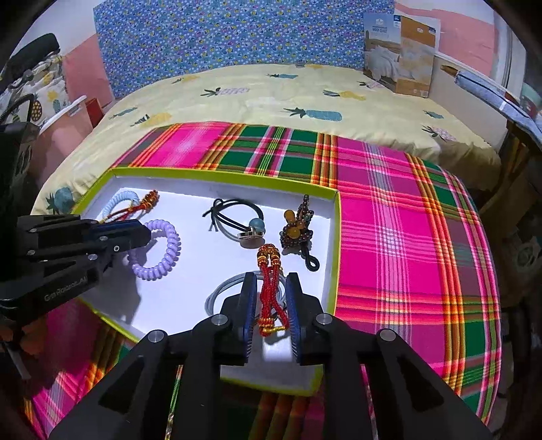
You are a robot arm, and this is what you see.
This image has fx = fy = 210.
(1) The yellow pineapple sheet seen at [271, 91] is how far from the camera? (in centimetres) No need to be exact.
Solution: 67 cm.
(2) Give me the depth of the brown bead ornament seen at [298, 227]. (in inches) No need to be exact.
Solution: 6 in.
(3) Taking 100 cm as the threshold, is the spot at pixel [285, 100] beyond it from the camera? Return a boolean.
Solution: False
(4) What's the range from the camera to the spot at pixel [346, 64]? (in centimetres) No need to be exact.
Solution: 101 cm.
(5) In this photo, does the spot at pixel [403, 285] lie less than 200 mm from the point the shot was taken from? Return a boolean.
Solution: True
